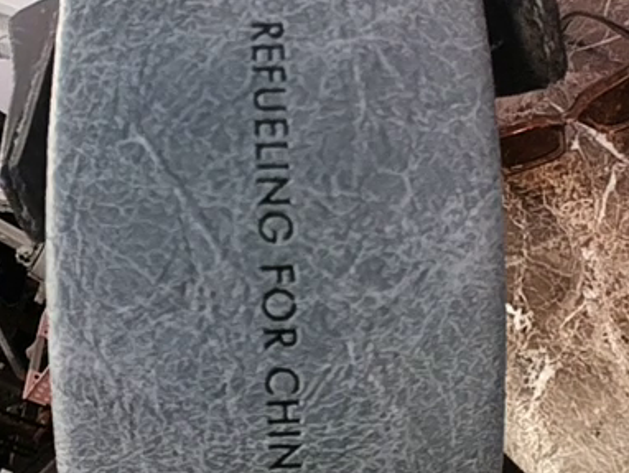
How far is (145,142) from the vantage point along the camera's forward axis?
0.236 feet

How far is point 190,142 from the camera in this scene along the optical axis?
72 mm

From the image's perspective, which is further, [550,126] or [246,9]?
[550,126]

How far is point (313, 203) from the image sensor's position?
7.4 cm

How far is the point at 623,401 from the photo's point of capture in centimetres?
23.5

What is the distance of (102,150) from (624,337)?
0.867 feet

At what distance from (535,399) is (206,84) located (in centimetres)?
26.2

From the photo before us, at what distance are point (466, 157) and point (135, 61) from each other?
0.156 ft

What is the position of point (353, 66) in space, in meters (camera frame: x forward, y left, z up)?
(0.075, -0.005, 0.023)

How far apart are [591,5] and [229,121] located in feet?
1.34

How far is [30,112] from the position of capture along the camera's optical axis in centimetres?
9.4

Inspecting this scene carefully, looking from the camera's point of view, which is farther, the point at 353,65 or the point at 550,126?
the point at 550,126

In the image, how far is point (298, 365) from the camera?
73 mm

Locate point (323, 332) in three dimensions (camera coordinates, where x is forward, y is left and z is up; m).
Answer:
(0.074, -0.001, -0.013)

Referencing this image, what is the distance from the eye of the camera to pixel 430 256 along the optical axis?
7.5 cm

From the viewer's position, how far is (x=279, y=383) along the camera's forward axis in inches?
2.87

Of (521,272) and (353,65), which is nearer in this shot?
(353,65)
